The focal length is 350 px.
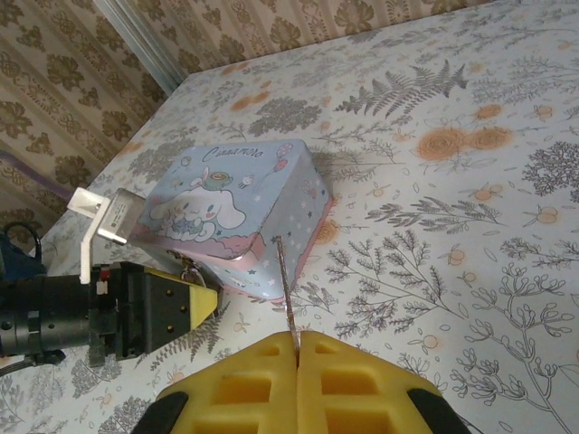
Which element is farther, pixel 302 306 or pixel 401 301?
pixel 302 306

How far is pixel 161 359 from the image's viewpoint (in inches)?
12.83

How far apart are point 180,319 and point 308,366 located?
23.5 centimetres

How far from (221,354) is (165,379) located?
5.9cm

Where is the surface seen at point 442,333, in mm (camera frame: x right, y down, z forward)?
(100, 78, 234)

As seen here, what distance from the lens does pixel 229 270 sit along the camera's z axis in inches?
11.15

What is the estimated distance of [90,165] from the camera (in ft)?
2.472

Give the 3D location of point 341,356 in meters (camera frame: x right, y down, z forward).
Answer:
(0.011, 0.030, 0.075)

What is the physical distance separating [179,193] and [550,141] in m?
0.333

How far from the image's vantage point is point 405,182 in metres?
0.331

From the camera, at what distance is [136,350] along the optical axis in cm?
26.6

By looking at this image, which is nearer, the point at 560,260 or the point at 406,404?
the point at 406,404

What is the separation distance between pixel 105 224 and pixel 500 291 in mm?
288

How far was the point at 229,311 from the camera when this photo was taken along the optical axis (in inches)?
12.87

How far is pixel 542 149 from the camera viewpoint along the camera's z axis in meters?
0.288

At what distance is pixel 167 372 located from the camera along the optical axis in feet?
1.027

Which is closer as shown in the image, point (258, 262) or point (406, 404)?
point (406, 404)

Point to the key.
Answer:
(284, 281)
